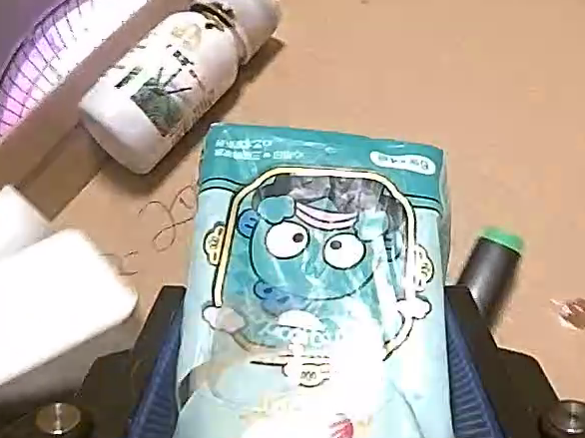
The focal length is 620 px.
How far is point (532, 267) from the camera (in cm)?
16.4
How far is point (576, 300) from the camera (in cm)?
15.5
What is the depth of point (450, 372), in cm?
10.1
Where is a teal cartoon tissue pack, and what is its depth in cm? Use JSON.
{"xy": [312, 366], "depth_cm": 10.0}
